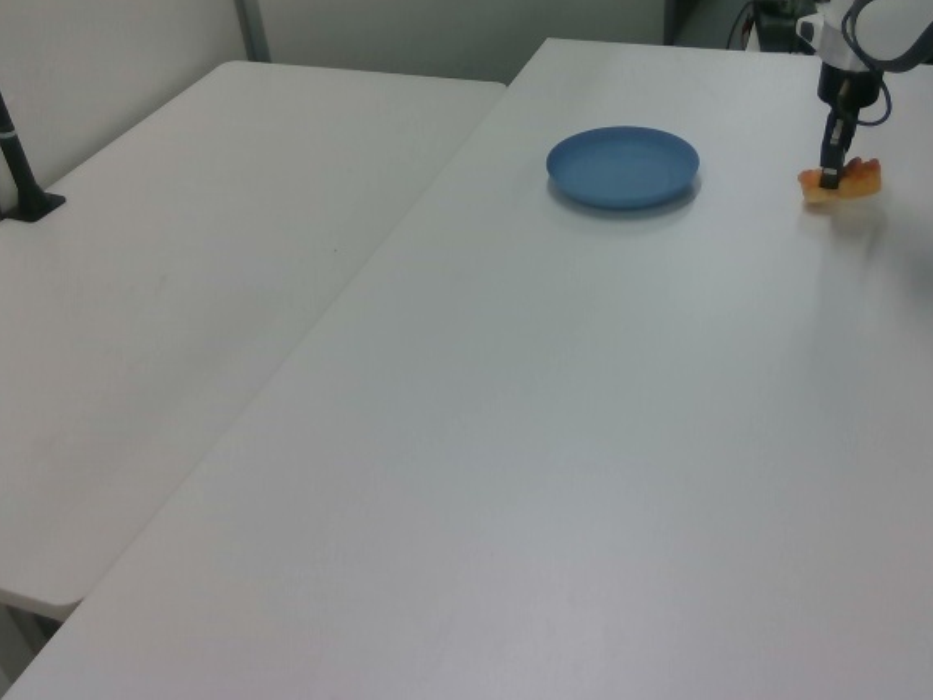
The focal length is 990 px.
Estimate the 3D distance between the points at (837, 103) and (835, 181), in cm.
12.6
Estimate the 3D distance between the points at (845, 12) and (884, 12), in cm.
13.3
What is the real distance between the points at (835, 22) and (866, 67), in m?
0.067
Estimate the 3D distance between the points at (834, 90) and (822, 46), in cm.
5.6
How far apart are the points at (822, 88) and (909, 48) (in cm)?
20.8
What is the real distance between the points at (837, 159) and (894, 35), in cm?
24.6
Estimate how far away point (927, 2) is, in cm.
101.5
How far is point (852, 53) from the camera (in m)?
1.189
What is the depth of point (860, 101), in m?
1.234
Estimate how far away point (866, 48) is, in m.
1.075
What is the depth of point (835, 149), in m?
1.252
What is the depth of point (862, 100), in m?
1.233
